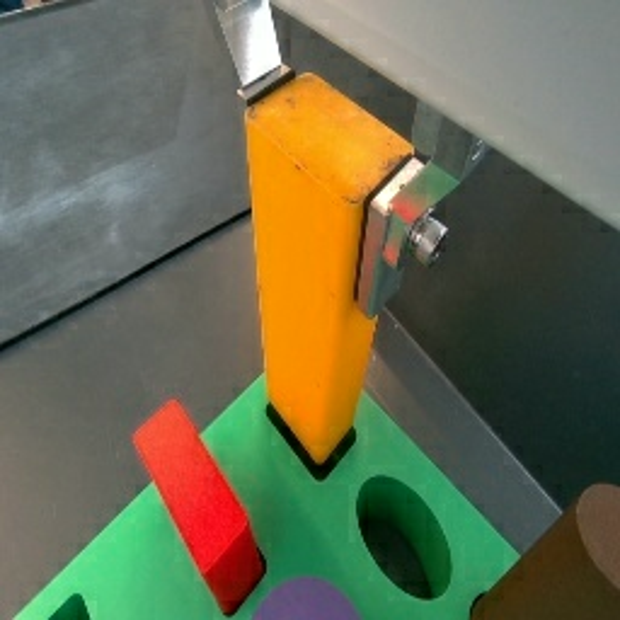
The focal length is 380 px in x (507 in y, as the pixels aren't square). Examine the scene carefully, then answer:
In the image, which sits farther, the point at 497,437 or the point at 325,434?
the point at 497,437

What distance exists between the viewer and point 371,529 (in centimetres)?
24.6

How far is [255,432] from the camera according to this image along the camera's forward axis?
0.24m

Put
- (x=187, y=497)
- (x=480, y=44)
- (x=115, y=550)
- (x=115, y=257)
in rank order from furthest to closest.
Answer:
(x=115, y=257)
(x=115, y=550)
(x=187, y=497)
(x=480, y=44)

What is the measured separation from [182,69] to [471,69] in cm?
40.5

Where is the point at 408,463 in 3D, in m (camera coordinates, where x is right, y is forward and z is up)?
(0.062, 0.223, -0.068)

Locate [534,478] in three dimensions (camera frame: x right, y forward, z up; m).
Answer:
(0.164, 0.265, -0.090)

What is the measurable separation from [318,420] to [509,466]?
0.540ft

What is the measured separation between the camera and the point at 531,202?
239mm

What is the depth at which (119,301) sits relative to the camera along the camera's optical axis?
364 mm

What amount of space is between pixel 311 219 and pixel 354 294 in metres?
0.03

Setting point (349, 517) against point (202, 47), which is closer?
point (349, 517)

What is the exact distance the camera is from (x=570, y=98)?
0.06m

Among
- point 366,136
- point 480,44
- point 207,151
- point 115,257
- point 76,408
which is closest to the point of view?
point 480,44

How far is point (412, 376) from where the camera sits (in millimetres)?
312

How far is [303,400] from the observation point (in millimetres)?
202

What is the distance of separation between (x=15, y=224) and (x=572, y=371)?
1.485 feet

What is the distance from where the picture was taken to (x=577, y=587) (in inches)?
4.34

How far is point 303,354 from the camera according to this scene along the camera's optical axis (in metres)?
0.18

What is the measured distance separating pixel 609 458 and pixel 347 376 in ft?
0.58

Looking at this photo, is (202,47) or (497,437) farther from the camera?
(202,47)

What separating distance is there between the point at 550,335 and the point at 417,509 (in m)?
0.12

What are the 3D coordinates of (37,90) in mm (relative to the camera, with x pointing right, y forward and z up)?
(-250, 353, 155)
